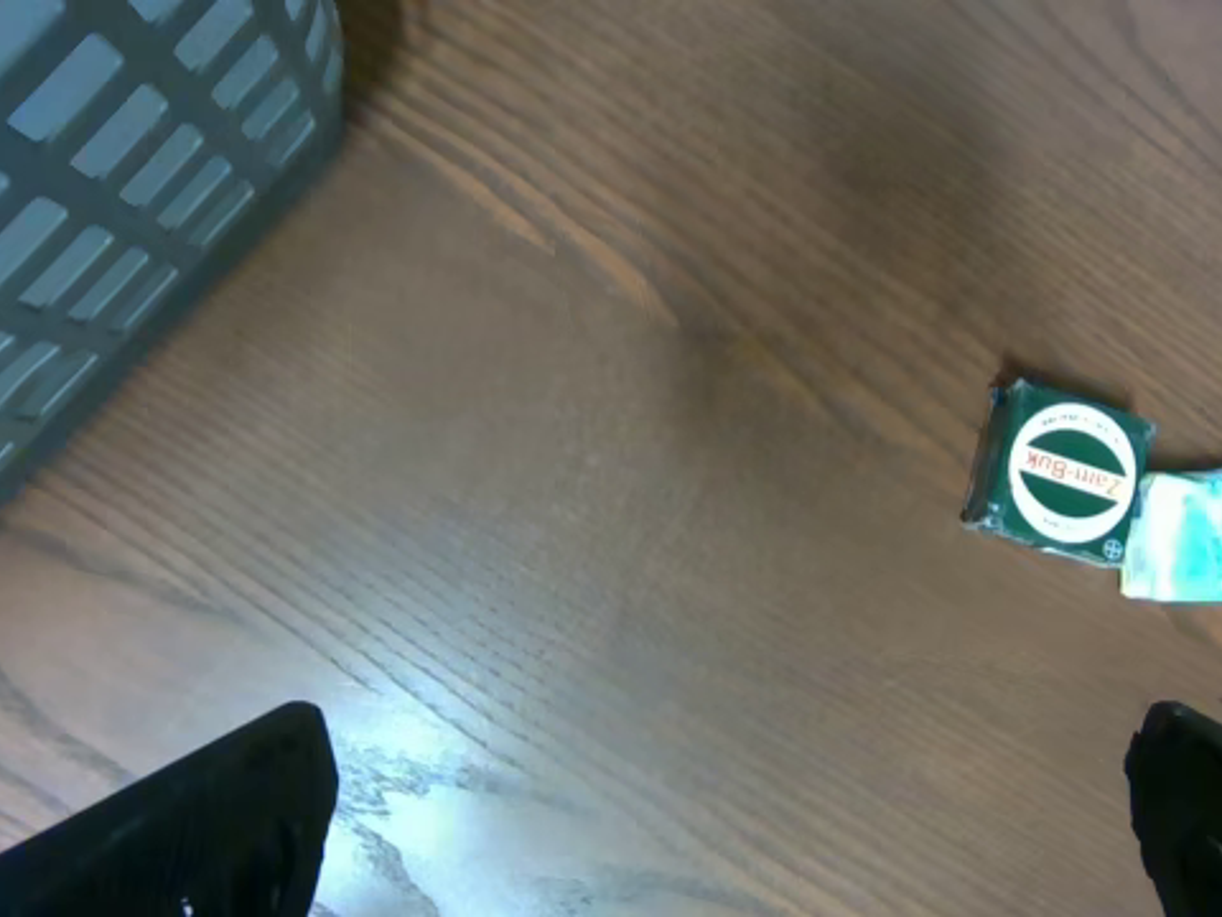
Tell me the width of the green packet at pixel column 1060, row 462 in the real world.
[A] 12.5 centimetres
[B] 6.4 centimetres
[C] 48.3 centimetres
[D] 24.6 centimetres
B
